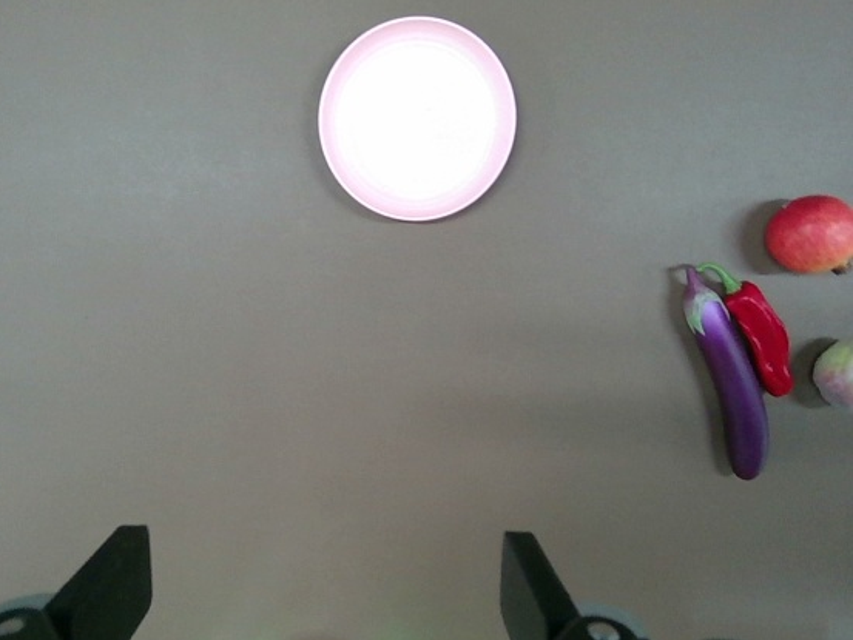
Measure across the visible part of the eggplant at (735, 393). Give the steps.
Actual size ≈ 23.1 cm
Edge pixels: (699, 275), (760, 472)
Size in pixels = √((760 − 699)² + (472 − 275)²) = 206 px
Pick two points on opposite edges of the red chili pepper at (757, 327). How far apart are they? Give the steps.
Actual size ≈ 14.6 cm
Edge pixels: (726, 270), (791, 387)
Size in pixels = √((791 − 726)² + (387 − 270)²) = 134 px
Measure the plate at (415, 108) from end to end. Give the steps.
Actual size ≈ 19.7 cm
Edge pixels: (372, 209), (462, 28)
Size in pixels = √((462 − 372)² + (209 − 28)²) = 202 px
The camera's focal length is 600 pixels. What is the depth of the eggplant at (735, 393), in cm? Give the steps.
Depth = focal length × actual size ÷ size in pixels = 600 × 23.1 ÷ 206 = 67.3 cm
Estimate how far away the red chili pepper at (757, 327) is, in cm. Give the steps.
Depth = focal length × actual size ÷ size in pixels = 600 × 14.6 ÷ 134 = 65.4 cm
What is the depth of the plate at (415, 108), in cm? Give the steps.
Depth = focal length × actual size ÷ size in pixels = 600 × 19.7 ÷ 202 = 58.5 cm
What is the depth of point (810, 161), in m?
0.63
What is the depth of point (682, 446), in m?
0.69
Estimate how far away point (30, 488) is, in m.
0.70
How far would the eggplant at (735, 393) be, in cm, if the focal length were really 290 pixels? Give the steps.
Depth = focal length × actual size ÷ size in pixels = 290 × 23.1 ÷ 206 = 32.5 cm
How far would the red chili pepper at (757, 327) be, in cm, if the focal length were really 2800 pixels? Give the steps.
Depth = focal length × actual size ÷ size in pixels = 2800 × 14.6 ÷ 134 = 305.1 cm
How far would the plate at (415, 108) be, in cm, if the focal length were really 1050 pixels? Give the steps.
Depth = focal length × actual size ÷ size in pixels = 1050 × 19.7 ÷ 202 = 102.4 cm
